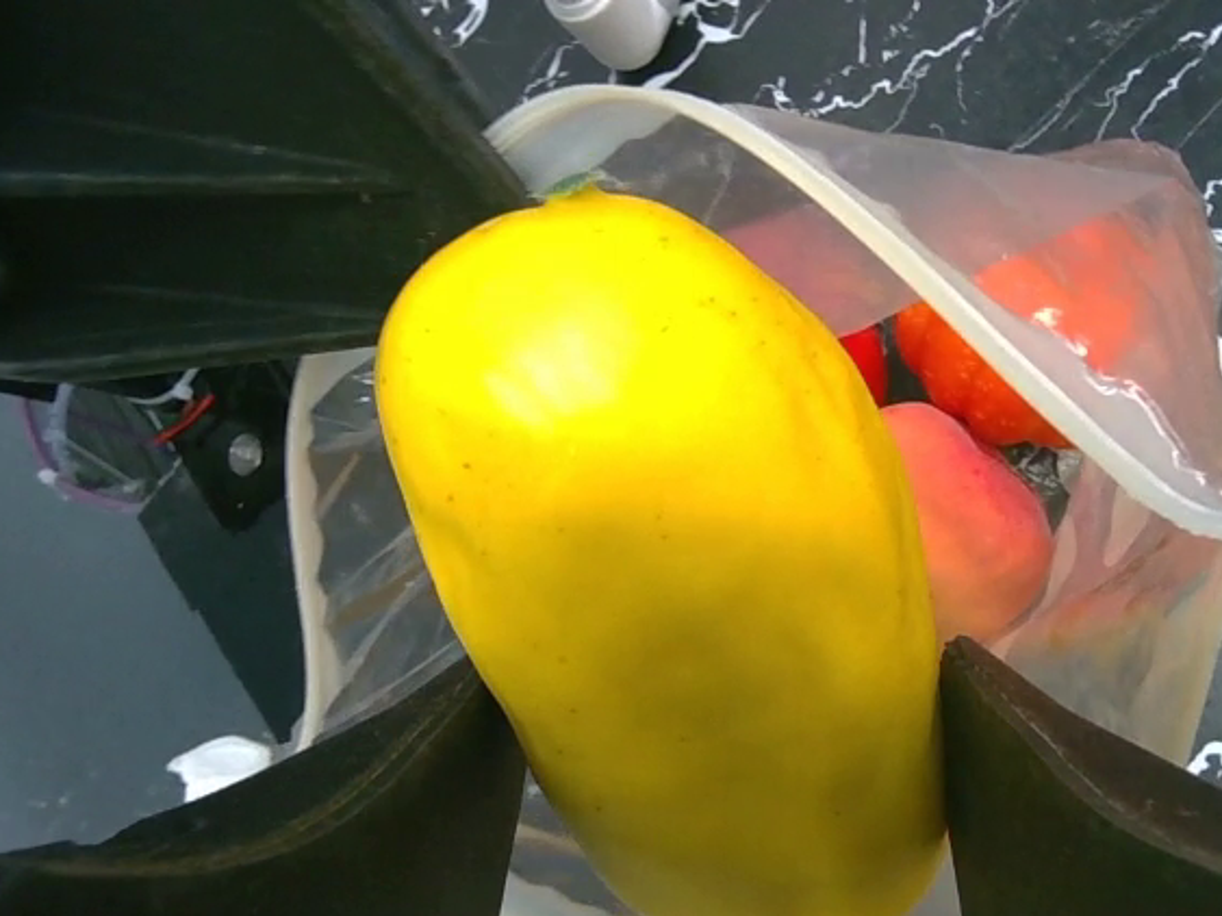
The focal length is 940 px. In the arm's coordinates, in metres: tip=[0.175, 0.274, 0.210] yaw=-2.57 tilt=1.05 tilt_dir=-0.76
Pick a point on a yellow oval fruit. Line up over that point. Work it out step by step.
Yellow oval fruit: at (645, 454)
Where the gripper would land: (696, 641)
Offset right in the image ~ 0.019 m, after correcting for the viewing angle (in raw pixels, the point is left of the landing spot)
Offset up in the image ~ 0.018 m
Image right, in the arm's axes = (cos(yaw), sin(yaw)) = (cos(-2.57), sin(-2.57)) = (-0.841, -0.541)
Image up, in the arm's axes = (-sin(yaw), cos(yaw)) = (0.541, -0.841)
Move = offset right * image right + offset up * image up = 0.019 * (-0.841, -0.541) + 0.018 * (0.541, -0.841) = (-0.006, -0.025) m
New position = tip + move = (0.175, 0.274) + (-0.006, -0.025) = (0.169, 0.249) m
Distance to move = sqrt((-0.006)**2 + (-0.025)**2) = 0.026 m
Lined up before moving (within 0.02 m)? 0.026 >= 0.02, so no
